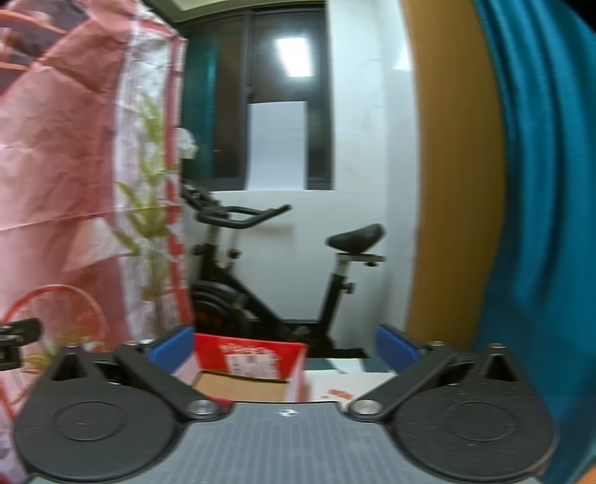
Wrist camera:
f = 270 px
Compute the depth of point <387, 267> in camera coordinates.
128.7cm
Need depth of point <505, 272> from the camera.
44.8cm
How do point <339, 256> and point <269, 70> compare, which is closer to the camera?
point <339, 256>
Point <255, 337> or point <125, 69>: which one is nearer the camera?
point <125, 69>
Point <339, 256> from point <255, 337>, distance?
55.6cm
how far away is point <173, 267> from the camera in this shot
103.8cm
